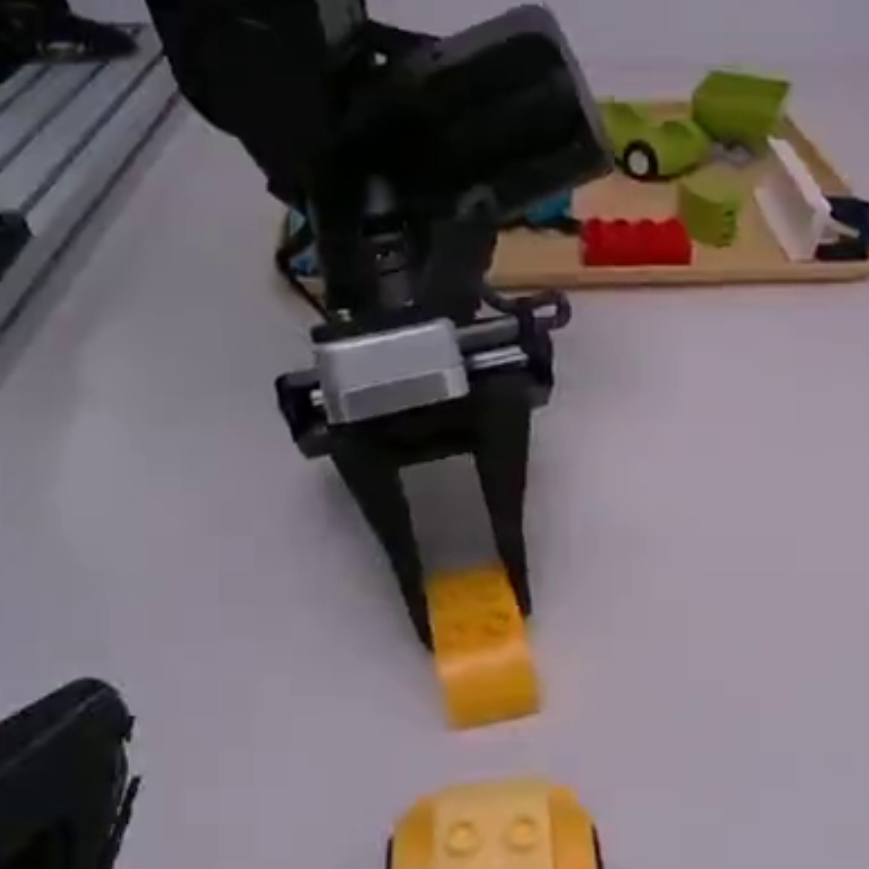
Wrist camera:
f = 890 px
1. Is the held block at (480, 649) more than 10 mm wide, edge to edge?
yes
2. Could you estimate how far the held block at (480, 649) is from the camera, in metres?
Somewhere near 0.302 m.
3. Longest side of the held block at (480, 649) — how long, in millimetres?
Around 55 mm, longest side.
